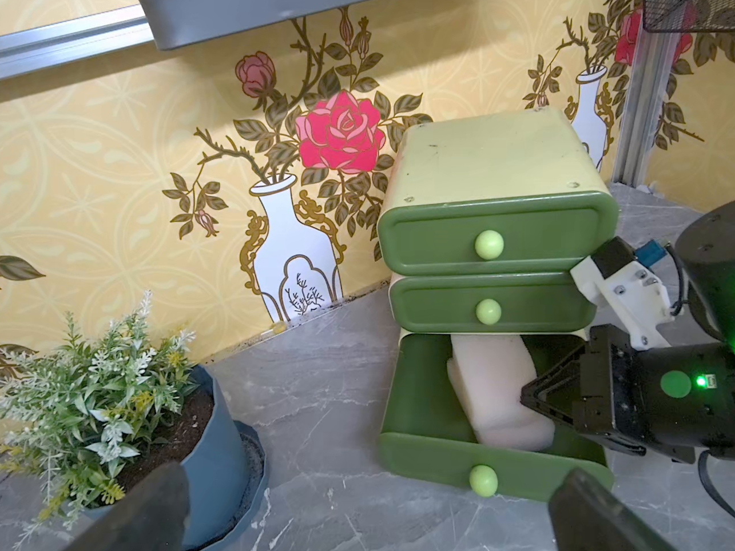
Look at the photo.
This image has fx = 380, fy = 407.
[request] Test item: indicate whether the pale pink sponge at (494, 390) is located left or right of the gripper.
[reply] Going by the photo, right.
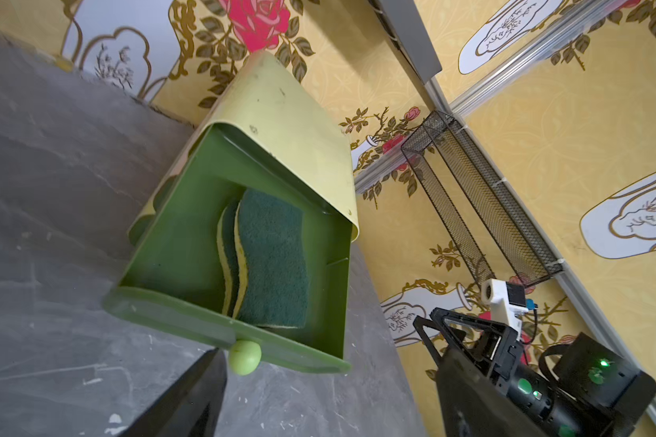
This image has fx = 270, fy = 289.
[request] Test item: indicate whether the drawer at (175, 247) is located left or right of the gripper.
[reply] Going by the photo, left.
